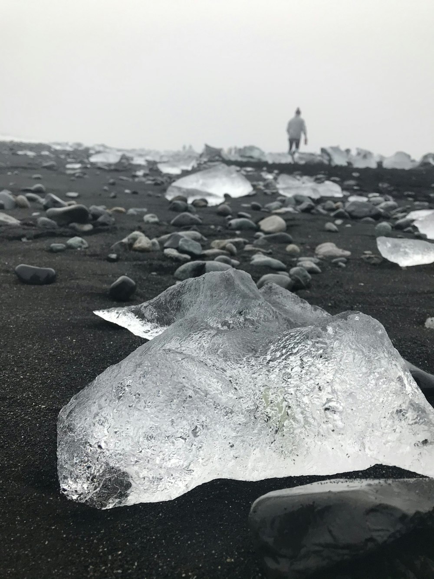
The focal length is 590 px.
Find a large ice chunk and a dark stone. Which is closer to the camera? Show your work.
Large ice chunk: at (212, 184), depth ≈ 374.6 cm
Dark stone: at (69, 214), depth ≈ 259.9 cm
Comparison: 259.9 < 374.6
Closer: dark stone
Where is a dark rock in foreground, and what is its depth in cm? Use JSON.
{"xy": [35, 274], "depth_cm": 194.4}
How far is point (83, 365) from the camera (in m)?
1.589
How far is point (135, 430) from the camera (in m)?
1.329
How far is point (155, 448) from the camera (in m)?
1.326
